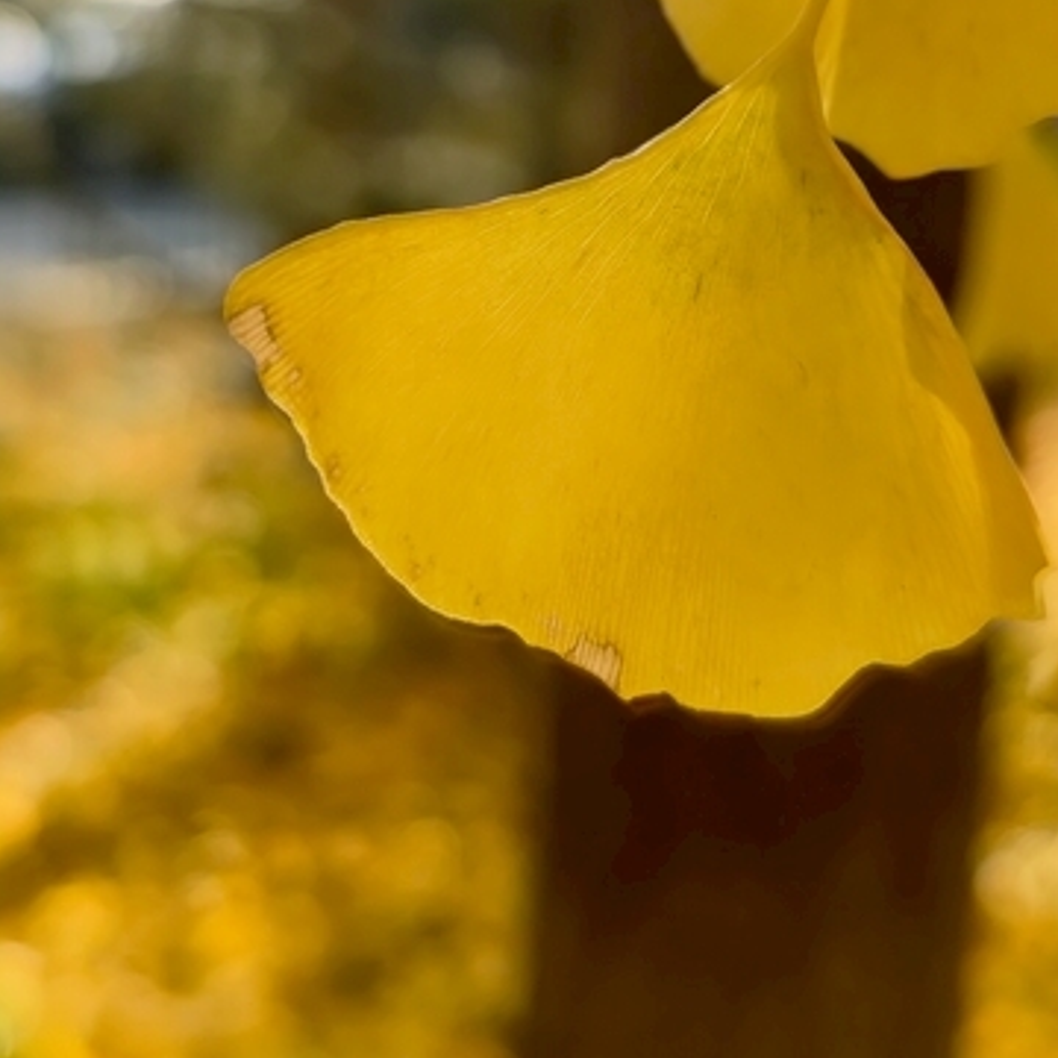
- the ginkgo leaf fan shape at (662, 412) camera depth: 20.0cm
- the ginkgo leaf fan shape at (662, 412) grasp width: 6.4cm
